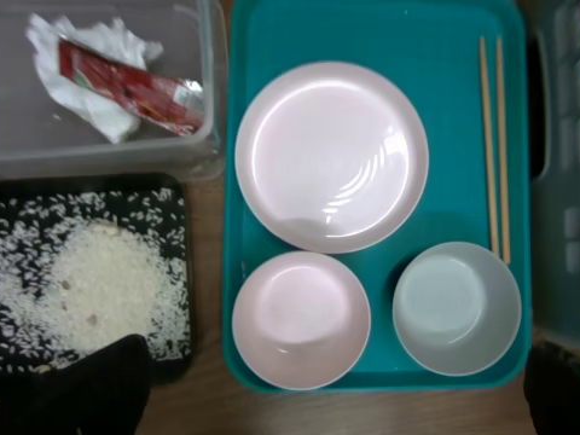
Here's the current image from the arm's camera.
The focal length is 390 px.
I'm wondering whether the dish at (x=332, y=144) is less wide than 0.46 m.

Yes.

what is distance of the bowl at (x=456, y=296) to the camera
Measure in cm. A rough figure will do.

About 40 cm.

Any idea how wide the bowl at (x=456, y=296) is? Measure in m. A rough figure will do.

About 0.12 m.

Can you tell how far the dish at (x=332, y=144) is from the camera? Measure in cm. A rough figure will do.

About 39 cm.

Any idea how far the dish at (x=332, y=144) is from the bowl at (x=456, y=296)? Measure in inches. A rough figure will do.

About 8 in.

